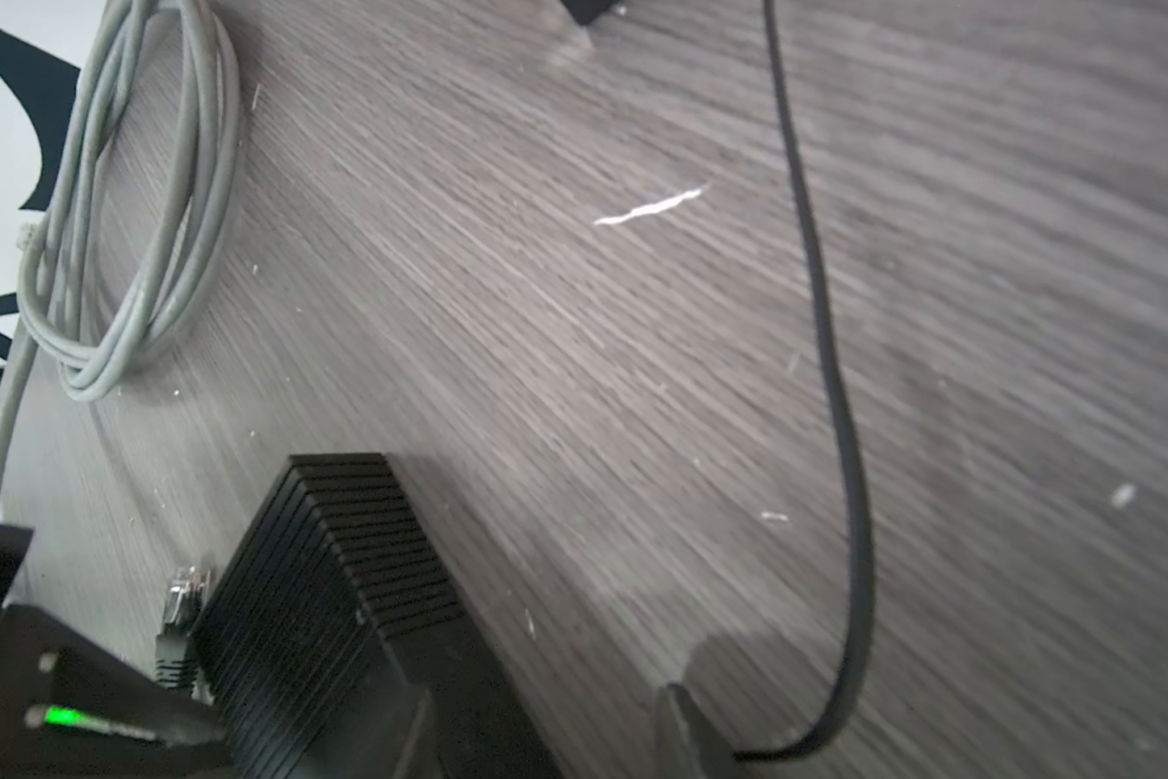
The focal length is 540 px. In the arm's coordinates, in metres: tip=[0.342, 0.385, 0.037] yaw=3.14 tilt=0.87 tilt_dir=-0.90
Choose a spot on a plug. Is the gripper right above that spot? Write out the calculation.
Plug: at (188, 586)
Where the gripper would land: (598, 681)
Error right in the picture ≈ -0.165 m
Error up in the picture ≈ 0.007 m
Picture right, in the arm's axes = (cos(yaw), sin(yaw)) = (cos(3.14), sin(3.14)) = (-1.000, 0.002)
Picture up, in the arm's axes = (-sin(yaw), cos(yaw)) = (-0.002, -1.000)
Move = error right × picture right + error up × picture up = -0.165 × (-1.000, 0.002) + 0.007 × (-0.002, -1.000) = (0.165, -0.007) m
New position = tip + move = (0.342, 0.385) + (0.165, -0.007) = (0.507, 0.378) m
Length of the move = √(0.165² + (-0.007)²) = 0.165 m
Lined up (within 0.02 m)? 0.165 ≥ 0.02, so no
